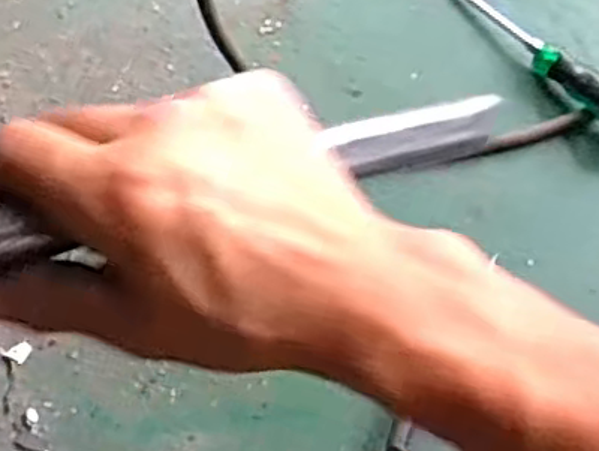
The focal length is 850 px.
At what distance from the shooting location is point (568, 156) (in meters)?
0.79

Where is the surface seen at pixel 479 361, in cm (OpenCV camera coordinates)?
(4.9, 3.8, 24.6)

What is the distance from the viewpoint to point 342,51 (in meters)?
0.80

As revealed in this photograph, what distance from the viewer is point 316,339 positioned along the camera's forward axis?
0.809ft

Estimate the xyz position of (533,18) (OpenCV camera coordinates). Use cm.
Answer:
(21.1, -18.9, 83.9)

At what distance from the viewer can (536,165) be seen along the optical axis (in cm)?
77.7

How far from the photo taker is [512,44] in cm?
82.0

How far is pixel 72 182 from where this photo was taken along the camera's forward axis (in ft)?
0.76

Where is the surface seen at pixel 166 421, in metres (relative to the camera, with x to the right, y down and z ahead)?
(-0.100, 0.148, 0.626)

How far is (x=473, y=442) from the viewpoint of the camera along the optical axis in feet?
0.82

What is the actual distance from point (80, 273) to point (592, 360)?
15.1 centimetres

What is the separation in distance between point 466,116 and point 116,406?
1.241 ft

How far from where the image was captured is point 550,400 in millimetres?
242

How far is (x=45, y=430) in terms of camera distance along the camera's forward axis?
0.61 meters
